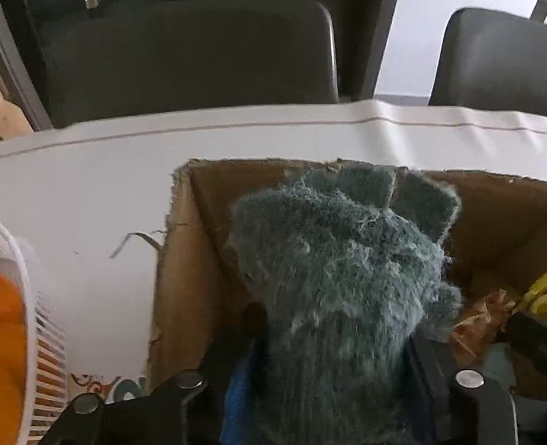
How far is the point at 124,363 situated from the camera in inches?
10.51

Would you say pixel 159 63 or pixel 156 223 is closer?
pixel 156 223

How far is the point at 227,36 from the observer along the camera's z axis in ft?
1.22

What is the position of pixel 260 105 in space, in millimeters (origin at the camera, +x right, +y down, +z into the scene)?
(-18, -140, 420)

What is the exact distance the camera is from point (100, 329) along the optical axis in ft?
0.92

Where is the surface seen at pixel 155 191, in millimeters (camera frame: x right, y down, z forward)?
(-122, -31, 356)

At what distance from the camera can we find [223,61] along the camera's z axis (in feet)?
1.28

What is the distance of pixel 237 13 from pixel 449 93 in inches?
12.14

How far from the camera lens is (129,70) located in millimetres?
386

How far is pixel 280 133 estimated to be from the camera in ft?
1.30

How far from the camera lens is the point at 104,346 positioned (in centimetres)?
27.4

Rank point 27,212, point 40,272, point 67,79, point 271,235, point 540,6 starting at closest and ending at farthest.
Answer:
1. point 271,235
2. point 40,272
3. point 27,212
4. point 67,79
5. point 540,6

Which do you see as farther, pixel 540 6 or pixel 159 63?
pixel 540 6

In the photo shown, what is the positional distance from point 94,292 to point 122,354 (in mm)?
66

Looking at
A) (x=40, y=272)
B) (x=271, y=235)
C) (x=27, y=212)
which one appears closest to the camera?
(x=271, y=235)

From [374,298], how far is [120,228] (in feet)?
0.99

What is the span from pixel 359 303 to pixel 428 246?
31 mm

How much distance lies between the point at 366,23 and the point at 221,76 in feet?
3.63

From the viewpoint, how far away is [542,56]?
16.30 inches

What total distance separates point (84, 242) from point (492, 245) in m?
0.36

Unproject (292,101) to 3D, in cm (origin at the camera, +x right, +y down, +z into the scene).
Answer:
(2.0, -14.6, 42.0)

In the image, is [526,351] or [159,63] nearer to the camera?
[526,351]

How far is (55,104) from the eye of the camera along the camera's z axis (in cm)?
39.7
